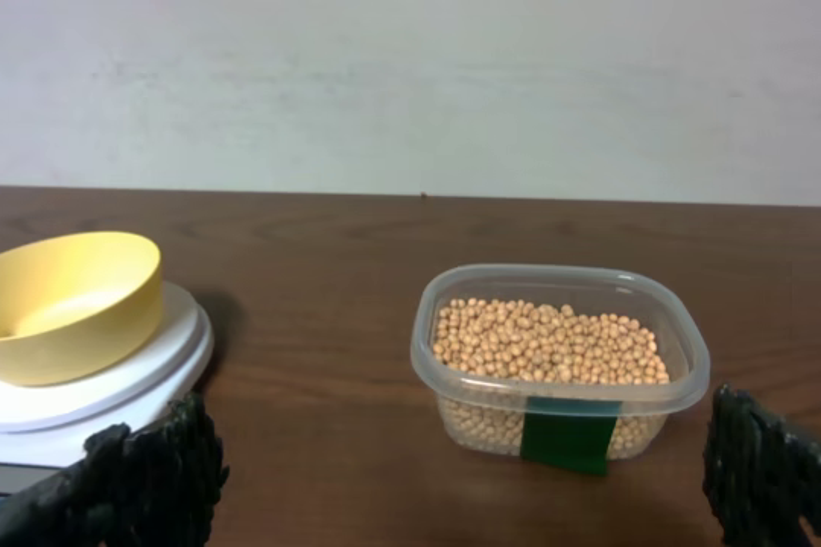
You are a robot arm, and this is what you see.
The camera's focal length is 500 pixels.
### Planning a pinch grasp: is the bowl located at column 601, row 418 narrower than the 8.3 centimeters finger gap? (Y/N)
N.

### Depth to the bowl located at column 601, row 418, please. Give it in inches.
9.9 inches.

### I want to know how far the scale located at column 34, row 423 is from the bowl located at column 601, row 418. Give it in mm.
310 millimeters.

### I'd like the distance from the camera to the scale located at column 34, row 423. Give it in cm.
27.3 centimeters.

